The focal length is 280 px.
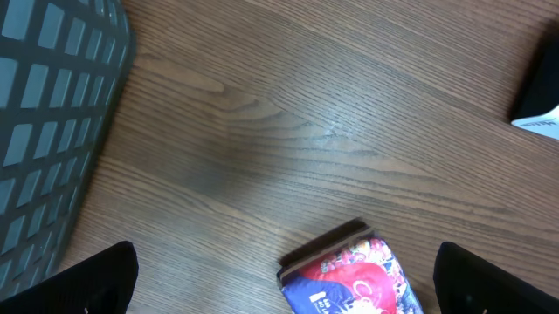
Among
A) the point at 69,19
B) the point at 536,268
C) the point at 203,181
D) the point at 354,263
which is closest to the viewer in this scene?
the point at 69,19

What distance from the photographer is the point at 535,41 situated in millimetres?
314

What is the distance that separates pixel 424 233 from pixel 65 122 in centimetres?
37.7

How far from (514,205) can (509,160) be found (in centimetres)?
5.8

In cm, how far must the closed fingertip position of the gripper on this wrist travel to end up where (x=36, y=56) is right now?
17.0

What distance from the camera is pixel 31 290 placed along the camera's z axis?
65 millimetres

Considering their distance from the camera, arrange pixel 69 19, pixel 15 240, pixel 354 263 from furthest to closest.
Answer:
pixel 354 263
pixel 15 240
pixel 69 19

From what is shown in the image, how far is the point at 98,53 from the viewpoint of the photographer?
0.211m

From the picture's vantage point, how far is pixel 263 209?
32.8 cm

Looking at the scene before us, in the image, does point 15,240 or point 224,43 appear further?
point 224,43

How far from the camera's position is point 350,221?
33.6 centimetres

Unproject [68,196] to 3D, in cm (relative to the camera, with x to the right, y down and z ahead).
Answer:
(-19.8, 3.6, 26.1)

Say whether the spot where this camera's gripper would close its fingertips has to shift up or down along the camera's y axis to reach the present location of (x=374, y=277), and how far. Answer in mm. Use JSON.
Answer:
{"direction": "down", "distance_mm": 87}

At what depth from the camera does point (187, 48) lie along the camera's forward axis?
0.977 feet

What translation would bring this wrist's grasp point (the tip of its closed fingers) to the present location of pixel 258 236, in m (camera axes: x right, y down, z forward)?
(-0.026, 0.059, 0.237)

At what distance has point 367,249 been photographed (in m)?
0.284

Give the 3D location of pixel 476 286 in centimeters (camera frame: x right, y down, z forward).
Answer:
(4.9, 3.2, 7.1)

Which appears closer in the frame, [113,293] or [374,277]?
[113,293]

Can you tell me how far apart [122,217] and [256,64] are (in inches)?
9.00

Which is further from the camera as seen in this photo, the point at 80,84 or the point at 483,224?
the point at 483,224

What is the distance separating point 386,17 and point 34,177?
345 millimetres

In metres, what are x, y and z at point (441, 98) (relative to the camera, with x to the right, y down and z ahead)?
(0.182, -0.067, 0.319)

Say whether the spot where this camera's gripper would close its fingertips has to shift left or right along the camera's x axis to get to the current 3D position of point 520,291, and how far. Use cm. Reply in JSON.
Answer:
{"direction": "right", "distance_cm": 5.3}

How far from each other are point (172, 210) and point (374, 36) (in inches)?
11.66

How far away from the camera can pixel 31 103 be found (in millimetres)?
162

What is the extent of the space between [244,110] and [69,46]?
6.47 inches

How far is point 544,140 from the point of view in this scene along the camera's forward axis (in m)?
0.332
